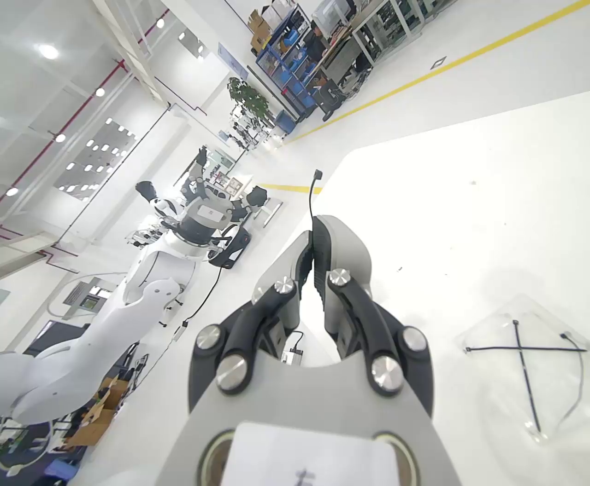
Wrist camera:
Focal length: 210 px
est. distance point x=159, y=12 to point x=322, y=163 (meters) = 6.18
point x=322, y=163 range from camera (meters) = 2.81
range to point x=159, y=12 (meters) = 4.96
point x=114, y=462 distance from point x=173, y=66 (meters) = 7.78
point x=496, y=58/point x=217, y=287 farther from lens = point x=217, y=287
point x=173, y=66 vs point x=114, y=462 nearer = point x=114, y=462
